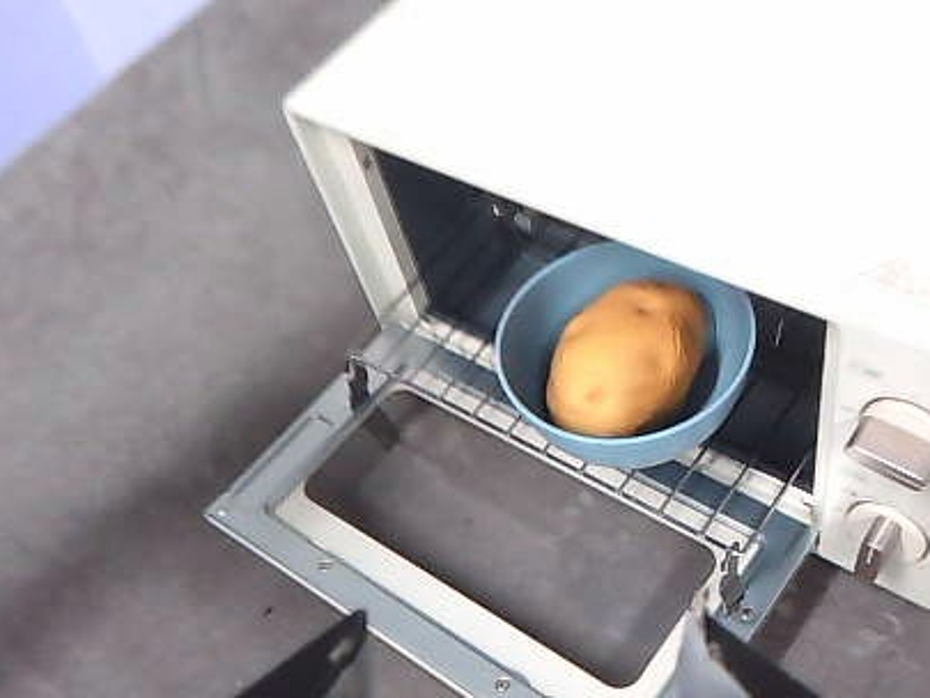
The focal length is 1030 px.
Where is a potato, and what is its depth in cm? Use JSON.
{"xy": [630, 354], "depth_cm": 46.2}
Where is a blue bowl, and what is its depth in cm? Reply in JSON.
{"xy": [547, 301], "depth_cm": 51.0}
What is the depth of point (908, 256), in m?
0.382
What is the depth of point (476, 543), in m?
0.585
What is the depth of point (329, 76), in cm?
50.9
